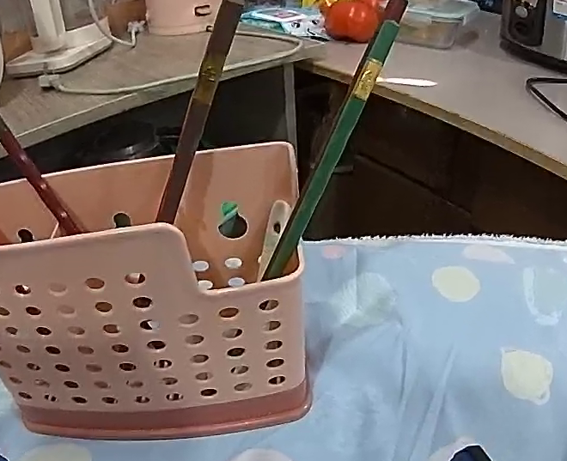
Question: Distance between the green chopstick at (340, 145) and point (168, 455) please
Answer: 19.2 centimeters.

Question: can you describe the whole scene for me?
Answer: a pink holder with long, slim sticks in it sits on a pale blue spotted cloth. behind it is a counter with a cable, a clear container, a round red item and a dark appliance. there are dark brown cabinet fronts below the counter.

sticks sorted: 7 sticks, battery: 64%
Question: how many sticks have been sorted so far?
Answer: 7 sticks have been sorted.

Question: Compute the norm of the vector from point (438, 142) to point (415, 150).
Answer: 5.6 centimeters.

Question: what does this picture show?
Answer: a pink plastic holder full of holes with some long sticks standing in it, on a light blue cloth with a cluttered counter behind.

Question: Determine whether point (438, 142) is positioned farther from the camera than the green chopstick at (340, 145).
Answer: Yes.

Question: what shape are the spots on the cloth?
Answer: they're roughly round.

Question: what's the real distance point (346, 415) to point (210, 272)
Answer: 11.5 centimeters.

